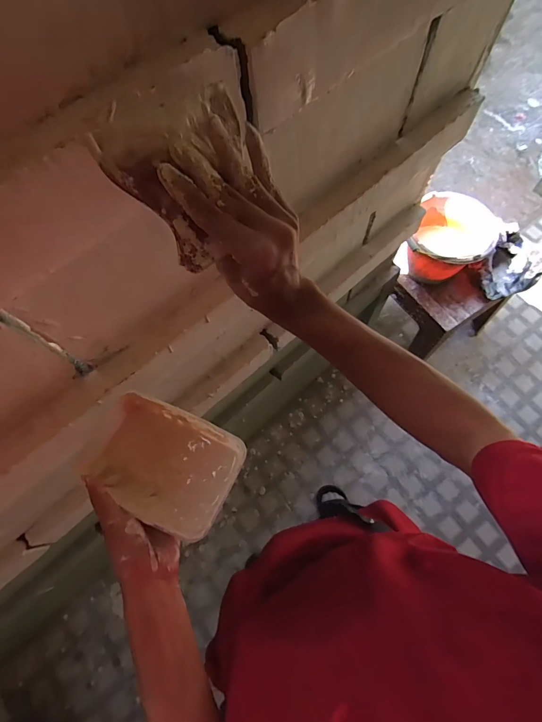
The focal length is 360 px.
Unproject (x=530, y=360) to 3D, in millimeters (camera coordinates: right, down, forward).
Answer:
(1132, -3, 1553)

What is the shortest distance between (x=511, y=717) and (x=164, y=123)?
0.387m

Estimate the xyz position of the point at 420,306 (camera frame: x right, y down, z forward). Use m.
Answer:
(0.518, -0.187, 1.236)

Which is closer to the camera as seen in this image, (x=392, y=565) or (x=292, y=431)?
(x=392, y=565)

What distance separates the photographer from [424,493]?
4.662 ft

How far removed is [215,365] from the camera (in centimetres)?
75.6

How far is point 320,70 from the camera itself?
332 millimetres

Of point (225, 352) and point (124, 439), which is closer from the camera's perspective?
point (124, 439)

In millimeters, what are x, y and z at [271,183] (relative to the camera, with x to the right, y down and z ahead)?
(0, -142, 284)

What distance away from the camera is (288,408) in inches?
61.51

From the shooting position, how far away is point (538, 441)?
4.984 ft

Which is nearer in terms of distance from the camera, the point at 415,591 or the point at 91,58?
the point at 91,58

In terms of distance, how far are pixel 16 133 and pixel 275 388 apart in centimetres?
135.9

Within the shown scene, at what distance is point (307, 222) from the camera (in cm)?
53.1

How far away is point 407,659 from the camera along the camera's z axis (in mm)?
234

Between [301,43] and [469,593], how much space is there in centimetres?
44.3

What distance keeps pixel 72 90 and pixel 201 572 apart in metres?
1.481

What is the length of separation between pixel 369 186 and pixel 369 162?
0.121 feet

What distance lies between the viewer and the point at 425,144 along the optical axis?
0.589 metres

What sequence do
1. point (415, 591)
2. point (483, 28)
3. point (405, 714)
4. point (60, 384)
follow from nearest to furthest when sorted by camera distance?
point (405, 714) < point (415, 591) < point (60, 384) < point (483, 28)

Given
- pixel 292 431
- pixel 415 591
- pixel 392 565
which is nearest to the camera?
pixel 415 591

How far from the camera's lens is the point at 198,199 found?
0.251m

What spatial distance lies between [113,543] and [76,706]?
55.37 inches
